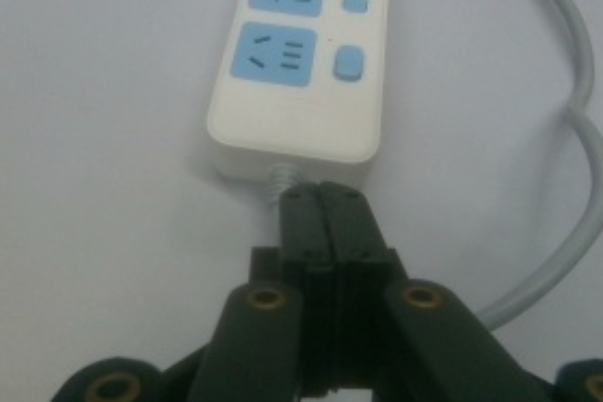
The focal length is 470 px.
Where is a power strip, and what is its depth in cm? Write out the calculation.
Position in the image: (295, 115)
Edges: (225, 50), (382, 59)
Span in pixels = sqrt((382 - 225)**2 + (59 - 50)**2) = 157 px
Actual span ~ 7.0 cm
Depth = focal length * actual span / span in pixels = 470 * 7.0 / 157 = 21.0 cm
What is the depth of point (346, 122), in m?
0.191
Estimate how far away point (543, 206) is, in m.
0.209
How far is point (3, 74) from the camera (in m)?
0.234
